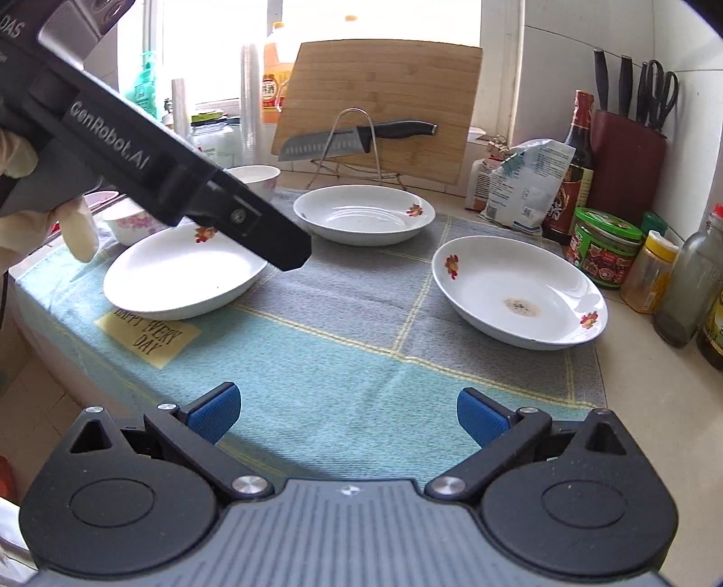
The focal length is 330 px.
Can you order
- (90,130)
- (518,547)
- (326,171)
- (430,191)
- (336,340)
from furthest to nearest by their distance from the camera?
1. (326,171)
2. (430,191)
3. (336,340)
4. (90,130)
5. (518,547)

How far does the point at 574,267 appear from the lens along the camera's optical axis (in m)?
0.311

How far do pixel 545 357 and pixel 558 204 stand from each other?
0.985ft

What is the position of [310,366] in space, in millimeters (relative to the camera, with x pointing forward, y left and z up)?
(243, 30, -42)

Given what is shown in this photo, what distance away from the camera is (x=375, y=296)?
1.023 feet

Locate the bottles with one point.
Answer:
(691, 284)

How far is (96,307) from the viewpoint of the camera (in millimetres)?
285

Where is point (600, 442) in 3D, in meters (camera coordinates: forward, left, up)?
(0.064, -0.065, -0.035)

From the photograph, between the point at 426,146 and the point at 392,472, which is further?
the point at 426,146

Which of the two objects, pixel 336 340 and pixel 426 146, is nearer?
pixel 336 340

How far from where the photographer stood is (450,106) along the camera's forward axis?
441 mm

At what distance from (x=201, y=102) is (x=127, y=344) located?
36.06 inches

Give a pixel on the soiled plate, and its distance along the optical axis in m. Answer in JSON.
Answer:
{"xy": [519, 291], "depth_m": 0.328}

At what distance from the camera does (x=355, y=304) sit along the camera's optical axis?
0.997 feet

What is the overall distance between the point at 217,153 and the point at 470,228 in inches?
21.31

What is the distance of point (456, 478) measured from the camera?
5.6 cm

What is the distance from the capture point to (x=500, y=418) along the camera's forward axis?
9.3 cm

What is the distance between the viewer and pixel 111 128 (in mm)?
60

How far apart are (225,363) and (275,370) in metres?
0.040
